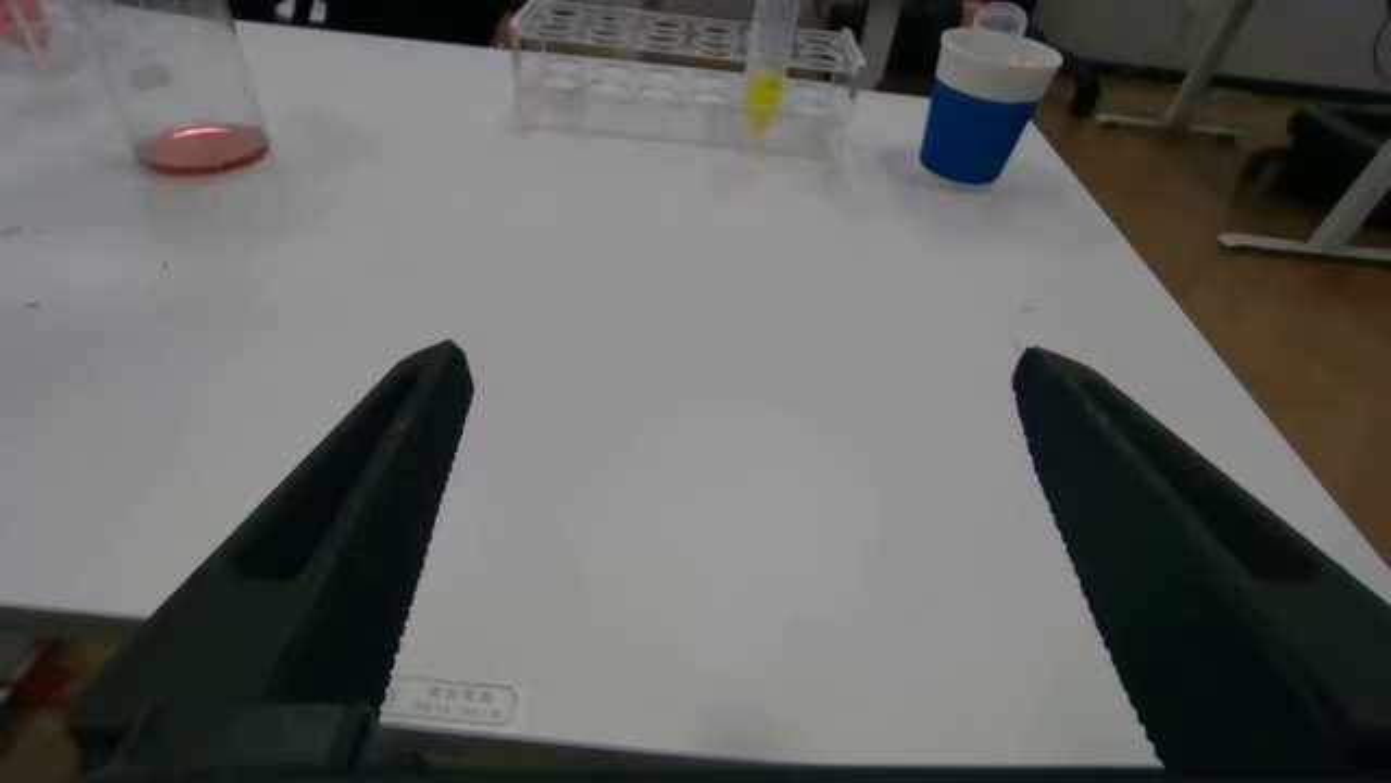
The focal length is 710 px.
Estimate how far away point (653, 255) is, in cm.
40.9
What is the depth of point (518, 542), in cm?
26.0
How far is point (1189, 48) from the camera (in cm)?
316.5
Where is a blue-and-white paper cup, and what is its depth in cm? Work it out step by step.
Position in the image: (987, 94)
Edge pixels: (976, 182), (999, 58)
Size in the image = sqrt((999 - 976)**2 + (182 - 58)**2) = 126 px
Physical size ~ 8.3 cm
Distance from the camera = focal length * physical size / size in the image = 710 * 8.3 / 126 = 46.8 cm
